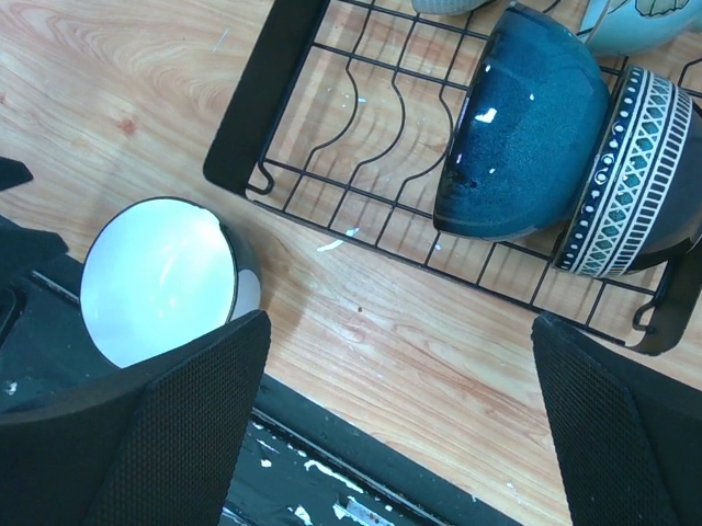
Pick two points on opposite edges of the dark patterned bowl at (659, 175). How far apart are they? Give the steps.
Real span ≈ 8.8 cm
Edges: (621, 274), (687, 94)
Span in the image = √((687 − 621)² + (274 − 94)²) = 192 px
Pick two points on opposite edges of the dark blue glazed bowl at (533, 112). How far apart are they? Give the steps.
Real span ≈ 6.2 cm
Edges: (462, 111), (592, 154)
Span in the image = √((592 − 462)² + (154 − 111)²) = 137 px
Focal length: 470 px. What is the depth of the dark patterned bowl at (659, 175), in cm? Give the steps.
Distance = focal length × real span ÷ span in the image = 470 × 8.8 ÷ 192 = 21.5 cm
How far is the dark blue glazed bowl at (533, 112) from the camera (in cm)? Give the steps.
Distance = focal length × real span ÷ span in the image = 470 × 6.2 ÷ 137 = 21.3 cm
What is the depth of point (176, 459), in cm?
9.3
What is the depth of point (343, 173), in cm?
34.8
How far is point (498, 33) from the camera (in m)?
0.200
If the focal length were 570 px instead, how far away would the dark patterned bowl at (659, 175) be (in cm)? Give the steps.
Distance = focal length × real span ÷ span in the image = 570 × 8.8 ÷ 192 = 26.1 cm
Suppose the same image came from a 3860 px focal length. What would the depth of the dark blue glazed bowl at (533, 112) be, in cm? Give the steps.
Distance = focal length × real span ÷ span in the image = 3860 × 6.2 ÷ 137 = 174.7 cm
